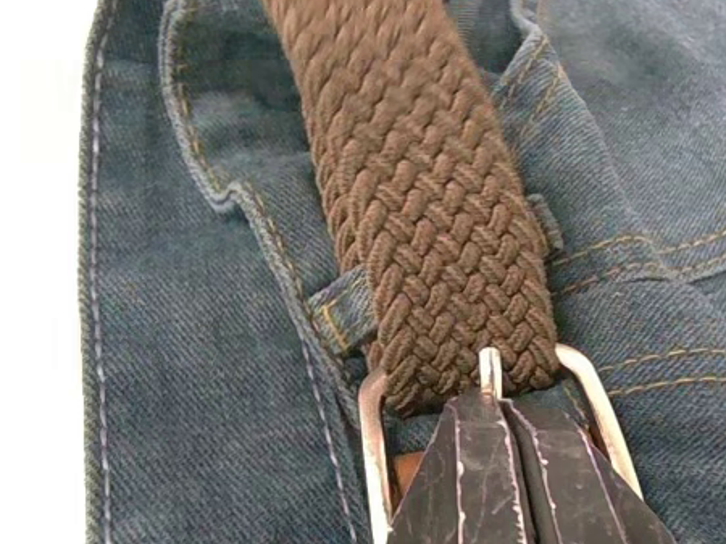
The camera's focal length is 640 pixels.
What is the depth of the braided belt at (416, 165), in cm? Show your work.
Physical size ≈ 3.4 cm
Endpoints: (320, 194), (504, 139)
Size in pixels = √((504 - 320)² + (194 - 139)²) = 192 px
Distance = focal length × physical size / size in pixels = 640 × 3.4 / 192 = 11.3 cm
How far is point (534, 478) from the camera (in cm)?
7.4
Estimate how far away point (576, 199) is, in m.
0.129
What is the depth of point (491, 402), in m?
0.094
